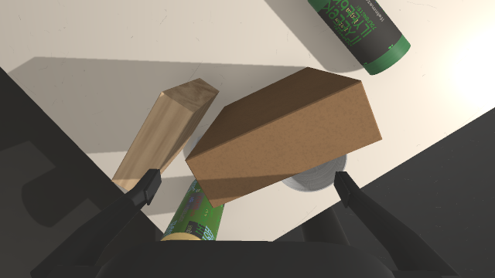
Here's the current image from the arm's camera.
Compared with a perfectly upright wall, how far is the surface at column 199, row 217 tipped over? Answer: 0°
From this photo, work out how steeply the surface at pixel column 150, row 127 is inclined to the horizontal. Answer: 0°
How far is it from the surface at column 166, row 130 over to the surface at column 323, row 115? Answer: 12.5 cm
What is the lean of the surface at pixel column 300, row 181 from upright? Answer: 2°
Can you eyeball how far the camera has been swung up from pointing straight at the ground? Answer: 18°
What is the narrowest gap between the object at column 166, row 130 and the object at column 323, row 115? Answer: 1.5 cm
